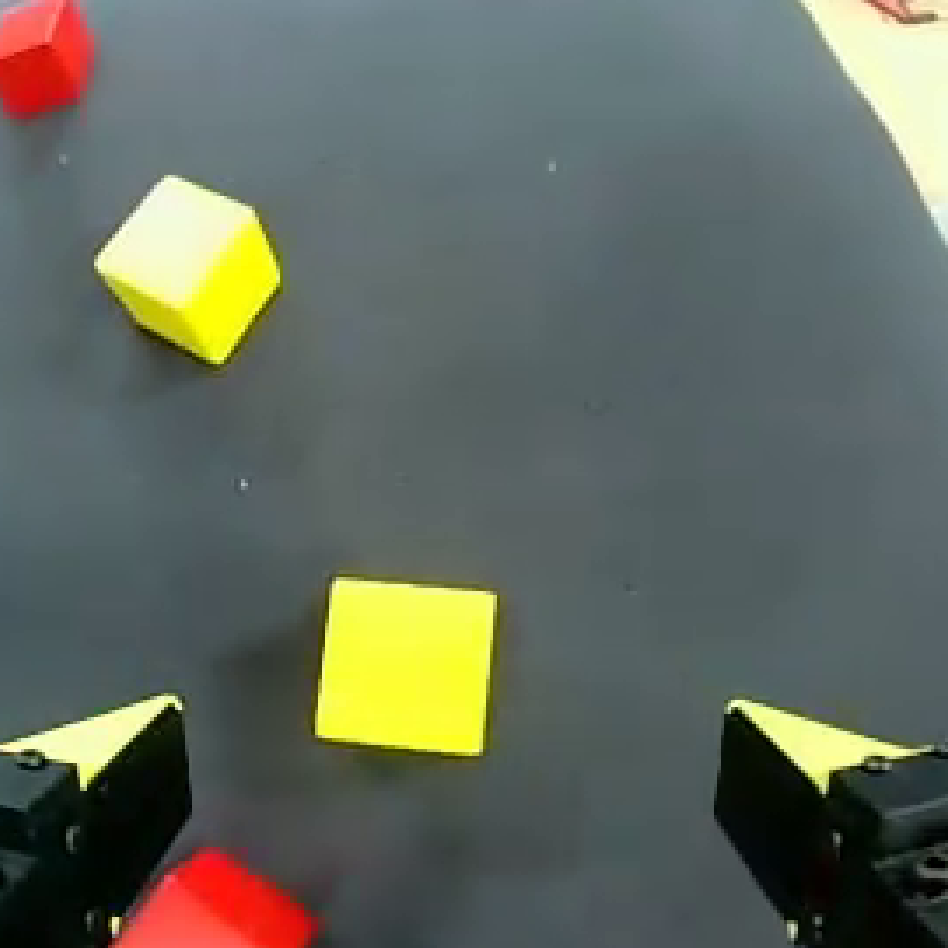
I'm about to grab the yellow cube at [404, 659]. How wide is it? 3.0 cm.
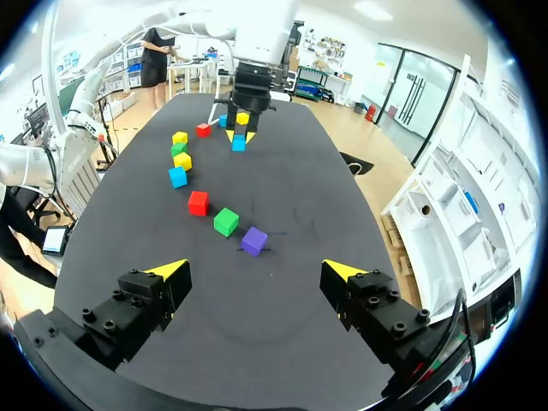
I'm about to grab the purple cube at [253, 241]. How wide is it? 3.3 cm.
